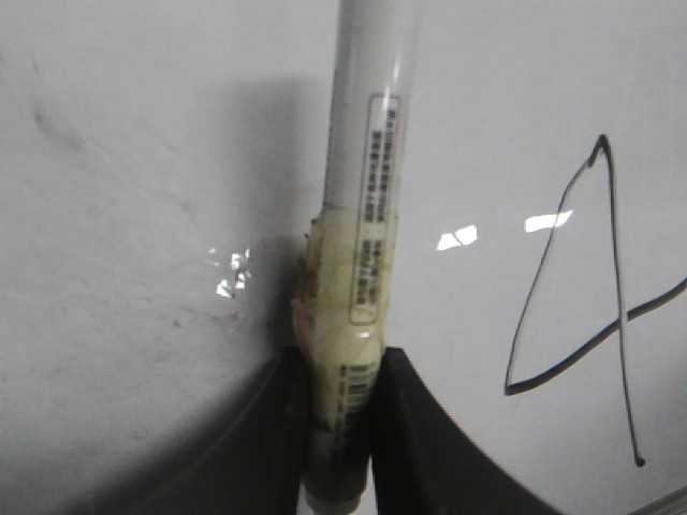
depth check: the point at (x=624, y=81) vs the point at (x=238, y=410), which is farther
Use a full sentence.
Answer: Checking the point at (x=624, y=81) against the point at (x=238, y=410), the farther from the camera turns out to be the point at (x=624, y=81).
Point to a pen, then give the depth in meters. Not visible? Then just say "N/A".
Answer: (x=360, y=215), 0.09 m
